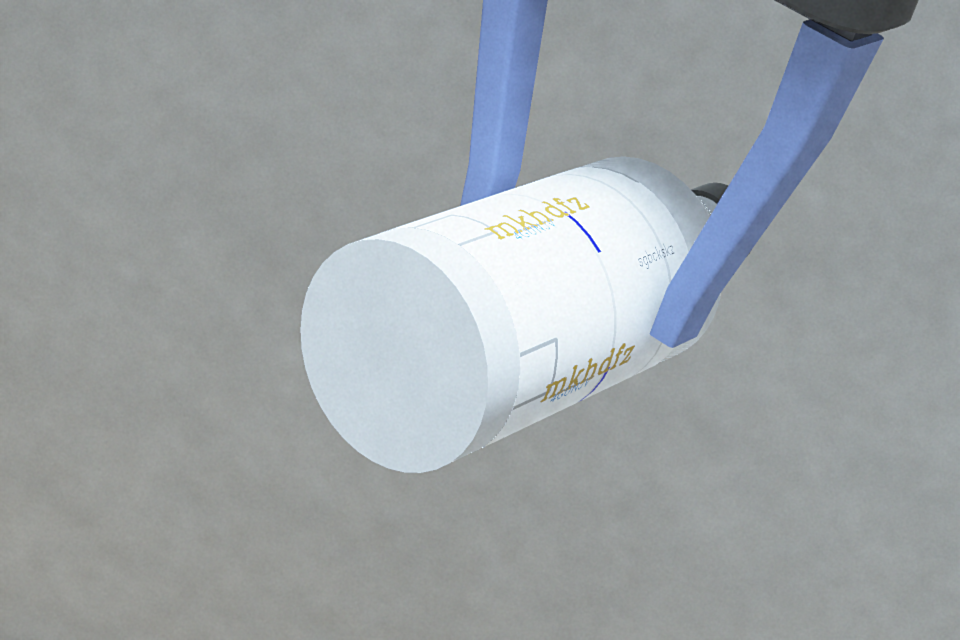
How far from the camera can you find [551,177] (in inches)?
26.84

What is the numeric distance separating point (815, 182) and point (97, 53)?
0.380m

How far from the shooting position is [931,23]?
0.869 metres

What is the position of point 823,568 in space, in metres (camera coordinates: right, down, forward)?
(0.188, 0.136, 1.191)

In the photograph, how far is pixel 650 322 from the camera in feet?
2.174

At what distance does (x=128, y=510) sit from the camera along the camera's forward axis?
148.1cm

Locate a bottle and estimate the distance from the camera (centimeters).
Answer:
(498,310), 60.4 centimeters

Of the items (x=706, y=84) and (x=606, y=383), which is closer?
(x=606, y=383)

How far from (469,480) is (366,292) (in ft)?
2.175

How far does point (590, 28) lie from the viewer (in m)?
0.949

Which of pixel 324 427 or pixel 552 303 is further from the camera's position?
pixel 324 427

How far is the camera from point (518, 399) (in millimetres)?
615

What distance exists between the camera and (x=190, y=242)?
1.203m

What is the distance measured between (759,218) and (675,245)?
0.151 feet

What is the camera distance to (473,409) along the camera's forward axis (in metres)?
0.604

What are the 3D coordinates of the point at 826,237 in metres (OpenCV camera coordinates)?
(0.158, -0.038, 0.989)

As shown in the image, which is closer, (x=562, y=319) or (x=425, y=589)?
(x=562, y=319)

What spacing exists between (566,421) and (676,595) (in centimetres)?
15.5
